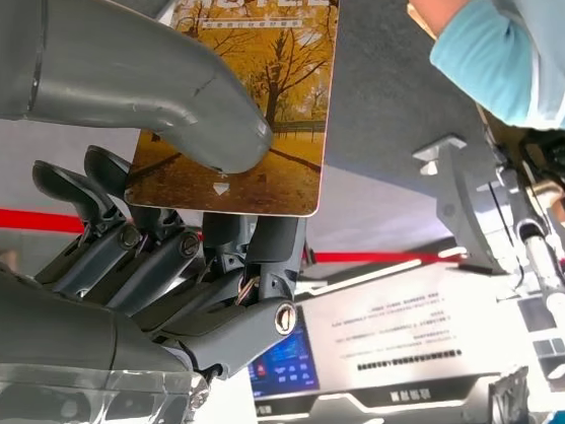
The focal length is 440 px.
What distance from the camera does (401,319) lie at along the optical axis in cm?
775.2

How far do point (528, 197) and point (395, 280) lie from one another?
20.668 ft

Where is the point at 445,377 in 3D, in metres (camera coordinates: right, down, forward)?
(2.634, 2.691, 7.224)

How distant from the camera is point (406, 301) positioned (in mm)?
7744

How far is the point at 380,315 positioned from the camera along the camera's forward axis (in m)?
7.961

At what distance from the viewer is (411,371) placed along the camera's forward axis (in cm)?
754.1

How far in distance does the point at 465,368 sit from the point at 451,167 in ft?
16.416

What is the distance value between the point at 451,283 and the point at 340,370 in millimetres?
2641

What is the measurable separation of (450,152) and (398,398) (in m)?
5.682

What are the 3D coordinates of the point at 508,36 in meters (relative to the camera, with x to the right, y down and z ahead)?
(0.276, -0.215, 0.551)

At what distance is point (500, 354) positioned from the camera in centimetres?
684.5

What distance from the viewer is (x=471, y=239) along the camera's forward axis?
3.117m

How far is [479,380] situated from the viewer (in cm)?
694.3

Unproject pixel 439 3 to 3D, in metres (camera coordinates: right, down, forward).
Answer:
(0.192, -0.256, 0.548)

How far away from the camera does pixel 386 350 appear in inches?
308.22

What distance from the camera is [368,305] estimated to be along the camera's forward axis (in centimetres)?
811.3
